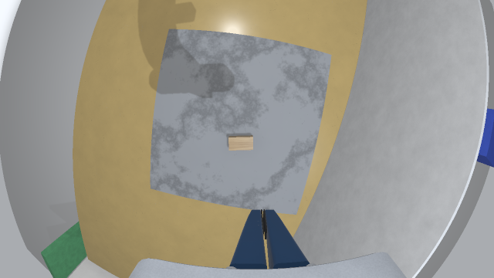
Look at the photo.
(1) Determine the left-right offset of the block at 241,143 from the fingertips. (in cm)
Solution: That's 3cm left.
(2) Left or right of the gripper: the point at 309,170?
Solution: That's right.
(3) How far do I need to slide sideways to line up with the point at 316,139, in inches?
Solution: About 6in right.
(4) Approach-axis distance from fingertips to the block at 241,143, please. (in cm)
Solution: 27cm forward.
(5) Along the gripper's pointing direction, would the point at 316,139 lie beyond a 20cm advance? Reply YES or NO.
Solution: YES.
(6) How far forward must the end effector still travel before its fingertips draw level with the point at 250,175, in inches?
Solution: 11in in the pointing direction.
